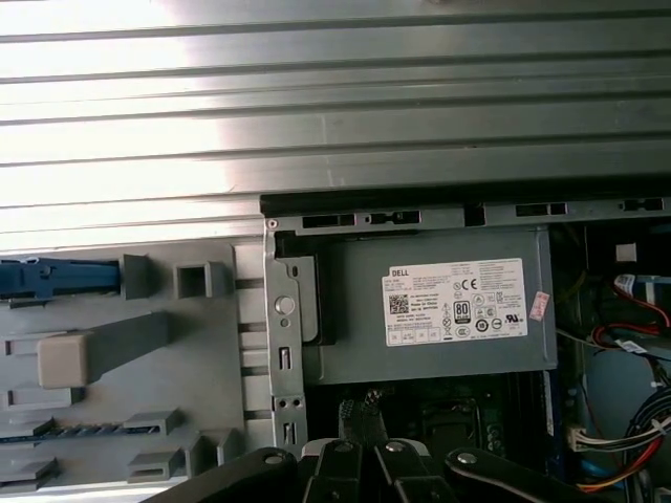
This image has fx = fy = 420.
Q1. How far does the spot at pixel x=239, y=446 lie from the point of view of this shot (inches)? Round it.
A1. About 15 in

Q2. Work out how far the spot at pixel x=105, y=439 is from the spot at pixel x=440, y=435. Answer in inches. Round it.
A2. About 12 in

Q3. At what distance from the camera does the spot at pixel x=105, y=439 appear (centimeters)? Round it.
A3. About 37 cm

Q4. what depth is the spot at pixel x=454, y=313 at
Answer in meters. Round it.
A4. About 0.22 m

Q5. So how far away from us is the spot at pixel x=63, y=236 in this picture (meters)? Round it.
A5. About 0.38 m

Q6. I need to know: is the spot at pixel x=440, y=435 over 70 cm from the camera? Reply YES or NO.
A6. NO

